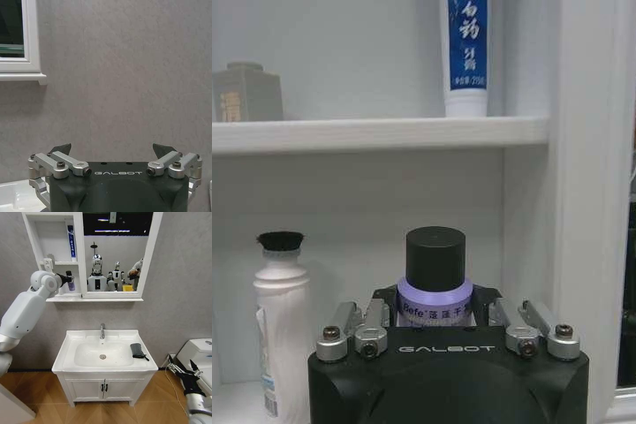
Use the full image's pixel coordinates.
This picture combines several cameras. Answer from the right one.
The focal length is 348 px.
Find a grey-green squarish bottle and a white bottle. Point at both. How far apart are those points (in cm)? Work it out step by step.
Grey-green squarish bottle: at (245, 93), depth ~ 23.1 cm
White bottle: at (281, 330), depth ~ 24.4 cm
Offset in the image plane ~ 16.5 cm
Depth offset = 24.4 - 23.1 = 1.3 cm
Total distance = sqrt(offset in the image plane**2 + depth offset**2) = sqrt(16.5**2 + 1.3**2) = 16.6 cm
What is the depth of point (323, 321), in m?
0.32
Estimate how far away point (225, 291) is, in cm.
30.7
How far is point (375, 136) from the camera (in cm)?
21.2
